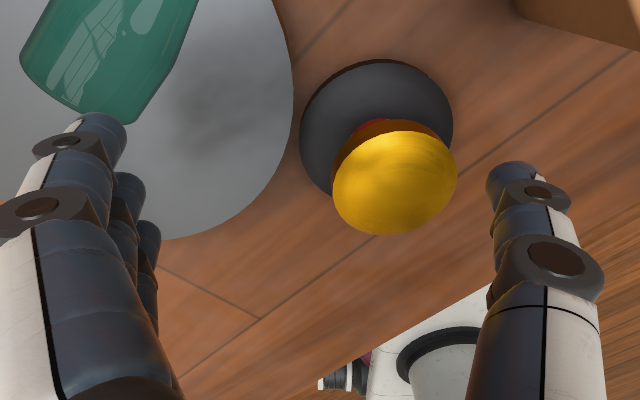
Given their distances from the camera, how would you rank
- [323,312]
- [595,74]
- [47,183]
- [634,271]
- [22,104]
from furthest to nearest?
[634,271] → [323,312] → [595,74] → [22,104] → [47,183]

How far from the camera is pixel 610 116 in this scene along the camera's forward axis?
19.9 cm

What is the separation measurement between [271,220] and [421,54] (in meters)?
0.133

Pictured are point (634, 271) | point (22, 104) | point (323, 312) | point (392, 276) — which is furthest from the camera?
point (634, 271)

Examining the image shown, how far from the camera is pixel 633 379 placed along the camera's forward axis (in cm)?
193.1

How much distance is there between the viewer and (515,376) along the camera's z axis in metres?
0.063

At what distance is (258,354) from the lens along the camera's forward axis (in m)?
0.321

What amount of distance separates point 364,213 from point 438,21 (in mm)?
99

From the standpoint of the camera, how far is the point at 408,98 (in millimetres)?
172

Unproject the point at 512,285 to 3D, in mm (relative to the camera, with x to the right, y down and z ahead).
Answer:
(49, 22, 87)

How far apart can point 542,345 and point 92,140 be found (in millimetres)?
119

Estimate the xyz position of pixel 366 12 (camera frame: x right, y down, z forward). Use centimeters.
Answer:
(2.2, -8.8, 16.2)

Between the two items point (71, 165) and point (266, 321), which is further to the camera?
point (266, 321)

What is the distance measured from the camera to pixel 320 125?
178 mm

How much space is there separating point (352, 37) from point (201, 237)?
0.518 feet

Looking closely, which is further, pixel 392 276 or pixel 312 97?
pixel 392 276

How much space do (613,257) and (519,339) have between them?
1.688 m

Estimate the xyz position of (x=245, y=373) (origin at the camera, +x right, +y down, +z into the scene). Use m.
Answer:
(-0.073, 0.170, 0.339)

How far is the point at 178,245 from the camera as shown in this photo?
239 mm

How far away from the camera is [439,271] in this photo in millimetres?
268

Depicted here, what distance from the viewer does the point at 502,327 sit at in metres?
0.074

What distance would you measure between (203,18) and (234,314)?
224 mm
